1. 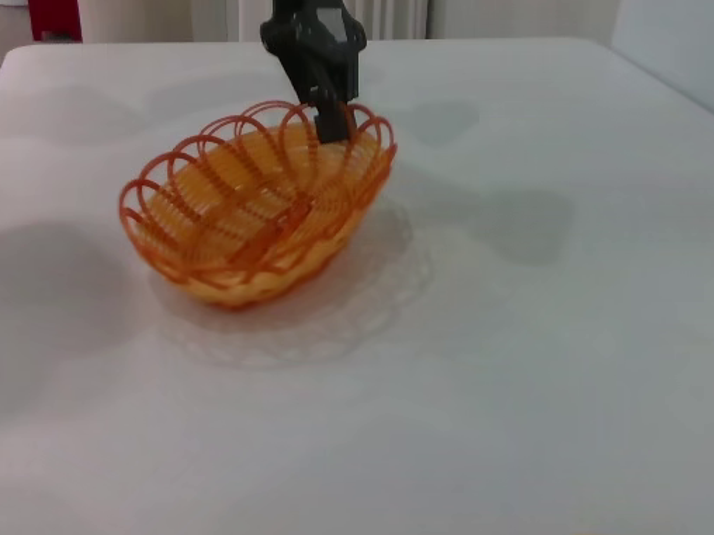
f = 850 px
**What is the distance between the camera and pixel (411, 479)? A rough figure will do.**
It's roughly 13 in from the lens.

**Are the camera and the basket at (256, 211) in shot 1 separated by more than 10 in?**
yes

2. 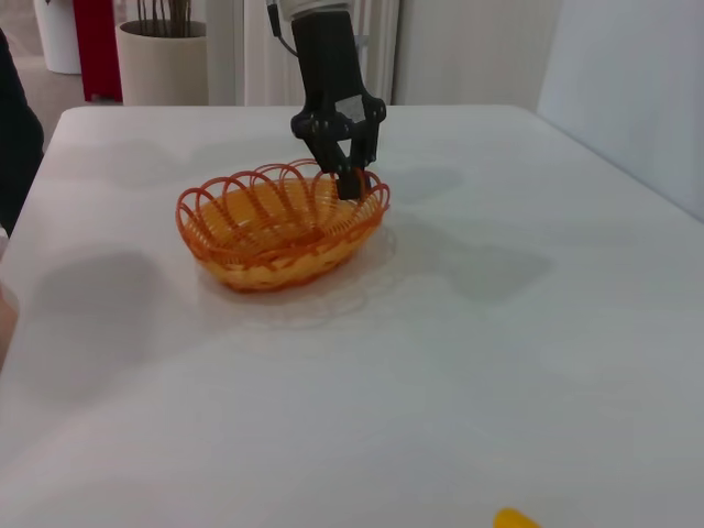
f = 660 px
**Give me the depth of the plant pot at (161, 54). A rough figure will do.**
84 in from the camera.

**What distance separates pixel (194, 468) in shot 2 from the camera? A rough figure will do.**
Pixel (194, 468) in shot 2 sits about 12 in away.

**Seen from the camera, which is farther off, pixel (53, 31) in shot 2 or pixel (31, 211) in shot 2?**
Pixel (53, 31) in shot 2 is further.

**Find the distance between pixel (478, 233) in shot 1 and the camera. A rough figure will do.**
That's 20 in.

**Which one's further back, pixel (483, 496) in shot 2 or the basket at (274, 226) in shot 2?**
The basket at (274, 226) in shot 2 is further away.

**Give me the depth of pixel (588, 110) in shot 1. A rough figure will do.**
Around 27 in.

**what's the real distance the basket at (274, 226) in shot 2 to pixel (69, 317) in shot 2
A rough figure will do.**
I get 7 in.

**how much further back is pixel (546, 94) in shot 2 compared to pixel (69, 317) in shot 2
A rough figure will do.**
I'd say 18 in.

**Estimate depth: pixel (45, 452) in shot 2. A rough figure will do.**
It's about 12 in away.

